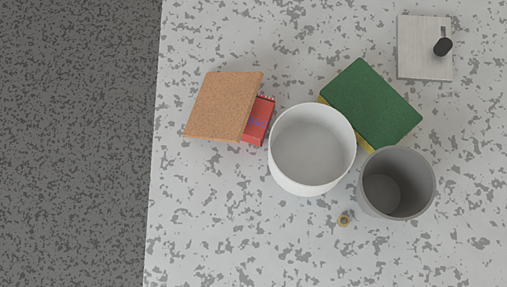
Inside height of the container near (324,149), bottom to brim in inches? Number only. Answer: 2.5
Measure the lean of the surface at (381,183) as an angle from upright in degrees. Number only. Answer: 90
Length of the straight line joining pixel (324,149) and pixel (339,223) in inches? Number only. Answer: 3.4
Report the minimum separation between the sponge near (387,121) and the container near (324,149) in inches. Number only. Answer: 0.5
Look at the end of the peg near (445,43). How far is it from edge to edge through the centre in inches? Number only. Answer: 0.7
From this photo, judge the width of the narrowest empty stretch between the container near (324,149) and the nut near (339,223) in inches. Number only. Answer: 1.2
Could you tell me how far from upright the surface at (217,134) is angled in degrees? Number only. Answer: 53
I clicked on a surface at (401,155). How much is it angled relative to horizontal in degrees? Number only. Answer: 81
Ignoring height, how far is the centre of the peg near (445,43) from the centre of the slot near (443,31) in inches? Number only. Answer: 1.0
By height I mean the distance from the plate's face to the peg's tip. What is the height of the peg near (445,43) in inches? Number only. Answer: 0.6
